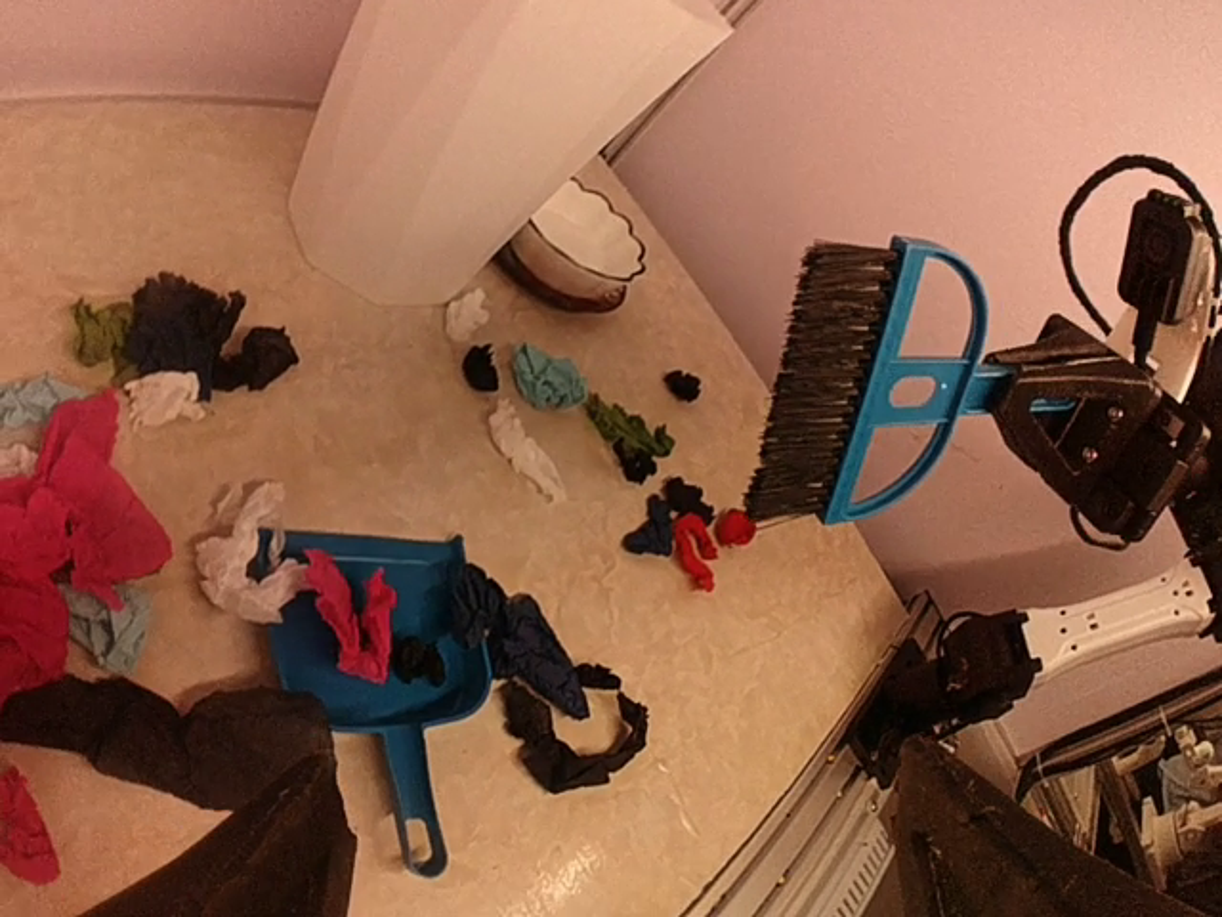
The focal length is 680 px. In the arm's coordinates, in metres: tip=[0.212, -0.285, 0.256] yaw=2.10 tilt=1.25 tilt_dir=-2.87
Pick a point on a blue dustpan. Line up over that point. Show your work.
Blue dustpan: pixel (396, 707)
Going straight down, the gripper lands at: (290, 861)
Gap right in the image ~ 0.041 m
Gap up in the image ~ 0.088 m
Image right, in the arm's axes = (cos(yaw), sin(yaw)) = (cos(2.10), sin(2.10)) = (-0.505, 0.863)
Image up, in the arm's axes = (-sin(yaw), cos(yaw)) = (-0.863, -0.505)
Move = gap right * image right + gap up * image up = 0.041 * (-0.505, 0.863) + 0.088 * (-0.863, -0.505) = (-0.097, -0.009) m
Target = tip + move = (0.212, -0.285) + (-0.097, -0.009) = (0.115, -0.294) m
Distance to move = sqrt((-0.097)**2 + (-0.009)**2) = 0.097 m
Lined up to begin with (within 0.02 m)? 0.097 >= 0.02, so no
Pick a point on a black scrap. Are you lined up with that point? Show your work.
Black scrap: pixel (482, 377)
Going straight down, the gripper lands at: (290, 861)
Gap right in the image ~ 0.057 m
Gap up in the image ~ 0.331 m
Image right, in the arm's axes = (cos(yaw), sin(yaw)) = (cos(2.10), sin(2.10)) = (-0.505, 0.863)
Image up, in the arm's axes = (-sin(yaw), cos(yaw)) = (-0.863, -0.505)
Move = gap right * image right + gap up * image up = 0.057 * (-0.505, 0.863) + 0.331 * (-0.863, -0.505) = (-0.314, -0.118) m
Target = tip + move = (0.212, -0.285) + (-0.314, -0.118) = (-0.102, -0.403) m
Distance to move = sqrt((-0.314)**2 + (-0.118)**2) = 0.335 m
Lined up (within 0.02 m)? 0.335 >= 0.02, so no
